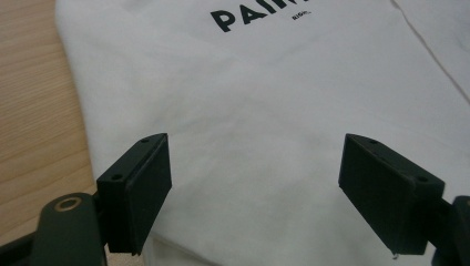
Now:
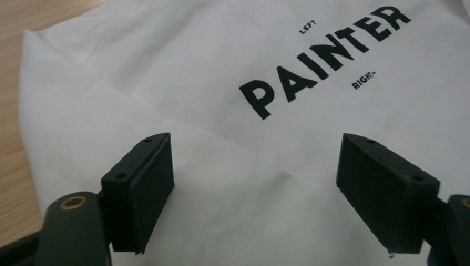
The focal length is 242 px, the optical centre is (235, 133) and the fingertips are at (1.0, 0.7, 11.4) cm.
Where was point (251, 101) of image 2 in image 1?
[218, 22]
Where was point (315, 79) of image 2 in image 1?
[266, 13]
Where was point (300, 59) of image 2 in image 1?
[257, 1]
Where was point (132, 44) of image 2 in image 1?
out of view
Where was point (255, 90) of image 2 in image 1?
[222, 16]
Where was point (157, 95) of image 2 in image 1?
[154, 16]
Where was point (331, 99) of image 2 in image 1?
[276, 24]
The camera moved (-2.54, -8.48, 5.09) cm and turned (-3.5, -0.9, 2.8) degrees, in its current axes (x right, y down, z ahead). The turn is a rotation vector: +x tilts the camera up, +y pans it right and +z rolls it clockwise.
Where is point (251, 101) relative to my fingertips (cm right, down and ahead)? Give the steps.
In image 1: (218, 22)
Lens distortion: small
With the camera's turn undone = (218, 22) rotated by (3.5, 0.9, -2.8) degrees = (215, 5)
Shift in y = 5 - 101 = -96 px
Pixels from centre = 5 - 133 = -128 px
Depth = (focal length * move down - pixels from centre * move ahead) / shift = (242 * (-8.48) - (-128) * 5.09) / (-96) = (-2052.16 - (-651.52)) / (-96) = -1400.64 / (-96) = 14.6 cm
Right of the camera = (x - centre x) * depth / focal length = (251 - 235) * 14.6 / 242 = 1.0 cm
Down from the camera = (y - centre y) * depth / focal length = (101 - 133) * 14.6 / 242 = -1.9 cm
From the fingertips = (right, down, depth) - fingertips = (1.0, -1.9, 14.6) - (1.0, 0.7, 11.4) = (0.0, -2.6, 3.2) cm
If I closed now, would that point be between the fingertips? no
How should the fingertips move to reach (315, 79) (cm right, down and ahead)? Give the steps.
In image 1: (266, 13)
Lens distortion: small
With the camera's turn undone = (266, 13) rotated by (3.5, 0.9, -2.8) degrees = (264, -8)
Shift in y = -8 - 79 = -87 px
Pixels from centre = -8 - 133 = -141 px
Depth = (focal length * move down - pixels from centre * move ahead) / shift = (242 * (-8.48) - (-141) * 5.09) / (-87) = (-2052.16 - (-717.69)) / (-87) = -1334.47 / (-87) = 15.3 cm
Right of the camera = (x - centre x) * depth / focal length = (315 - 235) * 15.3 / 242 = 5.1 cm
Down from the camera = (y - centre y) * depth / focal length = (79 - 133) * 15.3 / 242 = -3.4 cm
From the fingertips = (right, down, depth) - fingertips = (5.1, -3.4, 15.3) - (1.0, 0.7, 11.4) = (4.1, -4.1, 3.9) cm
If I closed now, would that point be between the fingertips? no
